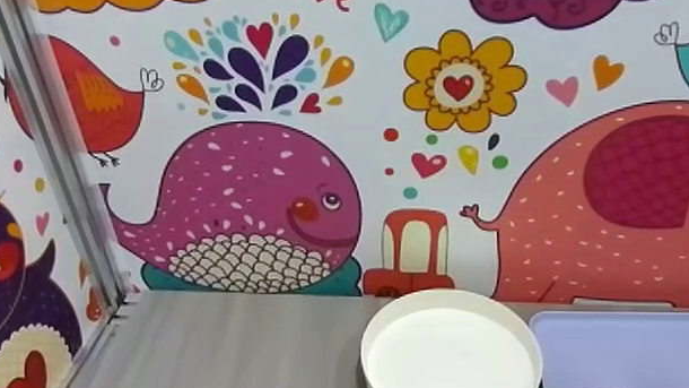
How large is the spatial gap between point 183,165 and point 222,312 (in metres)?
0.23

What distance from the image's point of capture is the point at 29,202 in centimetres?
77.2

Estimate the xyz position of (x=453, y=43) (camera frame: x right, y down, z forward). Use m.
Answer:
(0.125, -0.171, 0.676)

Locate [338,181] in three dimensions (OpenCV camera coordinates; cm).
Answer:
(-0.8, -1.6, 79.7)

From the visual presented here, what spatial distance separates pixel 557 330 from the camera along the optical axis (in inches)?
30.90

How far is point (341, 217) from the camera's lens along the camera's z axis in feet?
2.71

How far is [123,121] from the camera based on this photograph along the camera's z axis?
0.79 metres

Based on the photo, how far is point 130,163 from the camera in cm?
82.5

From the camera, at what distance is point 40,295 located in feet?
2.62

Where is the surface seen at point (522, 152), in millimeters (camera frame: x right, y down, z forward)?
(223, -52, 736)

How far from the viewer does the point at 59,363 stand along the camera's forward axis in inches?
33.30

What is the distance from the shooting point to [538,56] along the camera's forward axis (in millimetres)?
670

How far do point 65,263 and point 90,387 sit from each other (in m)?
0.18

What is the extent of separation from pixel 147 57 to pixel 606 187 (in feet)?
1.96

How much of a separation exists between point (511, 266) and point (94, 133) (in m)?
0.61

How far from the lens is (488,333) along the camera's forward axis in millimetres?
744
